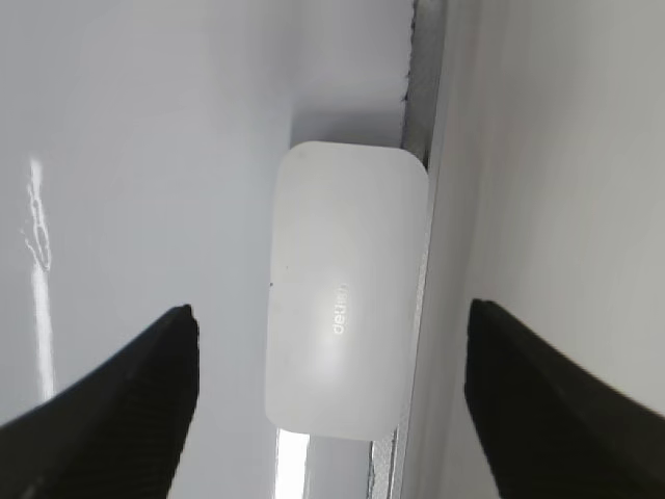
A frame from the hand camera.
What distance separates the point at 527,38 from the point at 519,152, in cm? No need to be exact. They're about 5 cm apart.
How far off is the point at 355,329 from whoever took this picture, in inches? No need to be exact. Its depth is about 9 in.
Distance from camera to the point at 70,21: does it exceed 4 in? Yes.
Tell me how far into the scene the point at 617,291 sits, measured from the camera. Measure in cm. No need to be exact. Roughly 24 cm.
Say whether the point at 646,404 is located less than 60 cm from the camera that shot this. Yes.
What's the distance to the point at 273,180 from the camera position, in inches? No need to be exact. Depth: 9 in.
